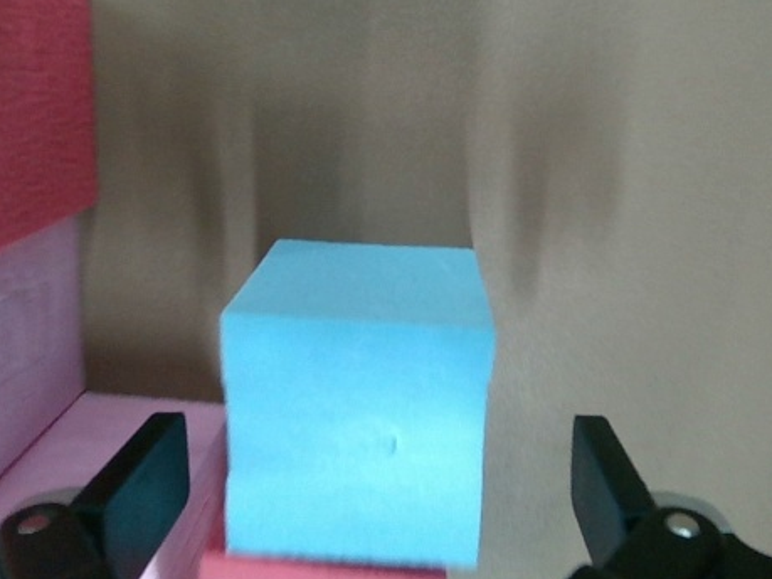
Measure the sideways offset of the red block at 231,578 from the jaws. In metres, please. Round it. left by 0.04 m
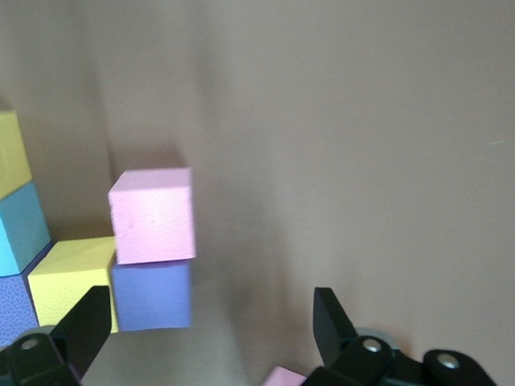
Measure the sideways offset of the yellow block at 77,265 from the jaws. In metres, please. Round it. left by 0.11 m
